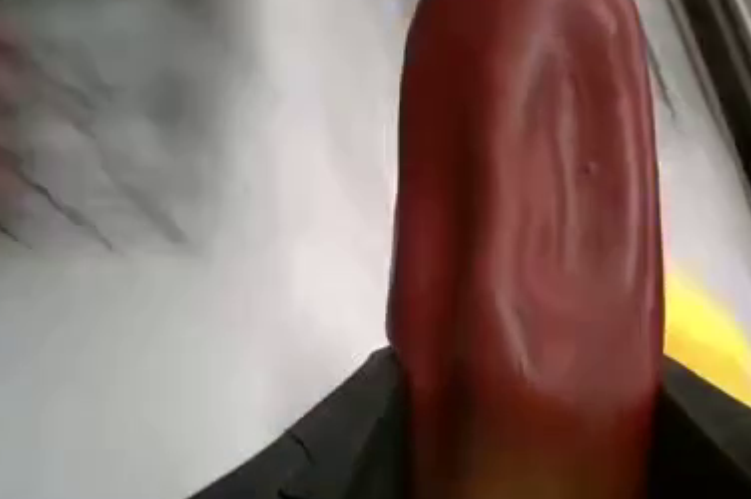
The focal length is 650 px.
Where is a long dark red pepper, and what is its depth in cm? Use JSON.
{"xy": [522, 248], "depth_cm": 8.9}
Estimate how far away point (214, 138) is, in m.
0.29
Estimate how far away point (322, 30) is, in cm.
33.3
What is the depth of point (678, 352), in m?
0.26
